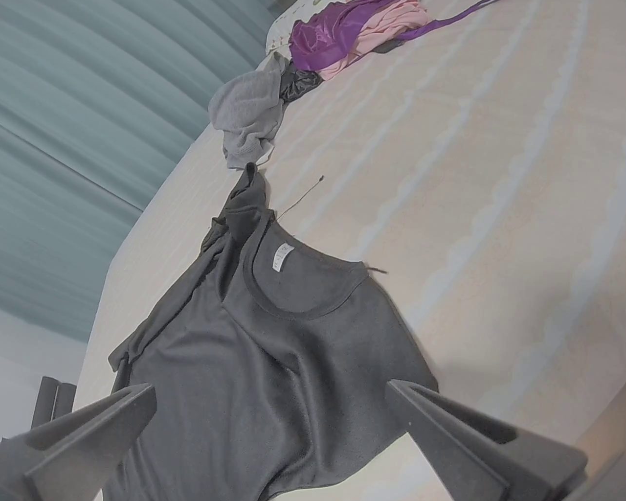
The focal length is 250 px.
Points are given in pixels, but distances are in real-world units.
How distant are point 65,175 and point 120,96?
0.614 meters

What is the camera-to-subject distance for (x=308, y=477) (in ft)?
0.444

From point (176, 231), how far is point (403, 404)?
24.57 inches

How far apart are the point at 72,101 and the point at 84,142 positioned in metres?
0.261

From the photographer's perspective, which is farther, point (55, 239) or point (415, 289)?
point (55, 239)

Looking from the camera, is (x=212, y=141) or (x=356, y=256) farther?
(x=212, y=141)

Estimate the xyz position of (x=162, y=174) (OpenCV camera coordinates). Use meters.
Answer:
(-0.944, -0.502, 1.399)

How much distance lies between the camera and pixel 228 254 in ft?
1.017

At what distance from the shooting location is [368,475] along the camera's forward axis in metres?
0.125

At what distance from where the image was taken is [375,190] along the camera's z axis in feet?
0.801

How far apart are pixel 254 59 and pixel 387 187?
1.563 m

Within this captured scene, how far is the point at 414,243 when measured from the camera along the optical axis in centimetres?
19.4

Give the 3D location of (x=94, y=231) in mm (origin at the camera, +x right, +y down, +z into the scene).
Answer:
(-1494, -151, 1346)

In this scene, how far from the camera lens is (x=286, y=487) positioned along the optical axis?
0.449 ft

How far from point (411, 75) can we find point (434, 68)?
0.106 feet

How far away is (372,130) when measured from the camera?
0.947ft

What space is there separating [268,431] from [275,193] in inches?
11.32

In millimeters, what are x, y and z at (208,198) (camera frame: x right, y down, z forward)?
(-228, -117, 524)

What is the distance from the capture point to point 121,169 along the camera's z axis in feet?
4.109

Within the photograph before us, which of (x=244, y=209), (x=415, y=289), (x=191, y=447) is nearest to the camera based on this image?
(x=415, y=289)

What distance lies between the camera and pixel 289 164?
0.371 meters

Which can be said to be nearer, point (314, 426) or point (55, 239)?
point (314, 426)

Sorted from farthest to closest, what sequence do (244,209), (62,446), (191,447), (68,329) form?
(68,329)
(244,209)
(191,447)
(62,446)
